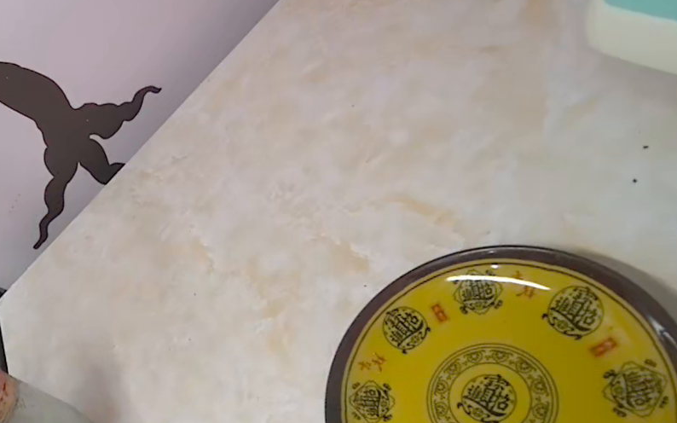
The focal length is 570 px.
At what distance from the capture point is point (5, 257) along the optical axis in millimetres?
657

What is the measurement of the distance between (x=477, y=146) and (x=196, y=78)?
0.43 meters

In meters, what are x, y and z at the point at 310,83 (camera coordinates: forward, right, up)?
(0.561, -0.029, 0.112)

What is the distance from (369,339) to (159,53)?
19.40 inches

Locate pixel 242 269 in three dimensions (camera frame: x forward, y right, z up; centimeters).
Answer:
(44.7, -7.4, -4.1)

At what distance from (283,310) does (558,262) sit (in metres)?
0.16

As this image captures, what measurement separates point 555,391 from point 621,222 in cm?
9.3

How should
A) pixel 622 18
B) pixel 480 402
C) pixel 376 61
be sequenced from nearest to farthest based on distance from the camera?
pixel 480 402 → pixel 622 18 → pixel 376 61

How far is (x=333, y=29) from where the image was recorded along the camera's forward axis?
0.60 metres

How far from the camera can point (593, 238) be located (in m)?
0.35

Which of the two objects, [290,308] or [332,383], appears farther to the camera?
[290,308]

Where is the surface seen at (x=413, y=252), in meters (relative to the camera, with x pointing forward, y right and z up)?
(0.390, 0.041, -0.023)

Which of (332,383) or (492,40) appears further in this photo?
(492,40)

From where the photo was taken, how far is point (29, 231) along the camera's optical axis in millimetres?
666

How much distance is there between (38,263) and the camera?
61.8 centimetres

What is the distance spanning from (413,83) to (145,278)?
0.878 ft

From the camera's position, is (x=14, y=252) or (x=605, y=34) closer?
(x=605, y=34)

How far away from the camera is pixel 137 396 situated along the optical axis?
41.4cm

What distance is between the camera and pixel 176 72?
718 millimetres

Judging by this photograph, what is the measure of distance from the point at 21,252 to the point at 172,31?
13.08 inches

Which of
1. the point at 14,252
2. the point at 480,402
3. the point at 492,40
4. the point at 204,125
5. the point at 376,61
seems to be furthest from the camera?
the point at 14,252

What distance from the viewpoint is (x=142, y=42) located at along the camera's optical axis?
2.228ft

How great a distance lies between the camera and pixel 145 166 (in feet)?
2.05
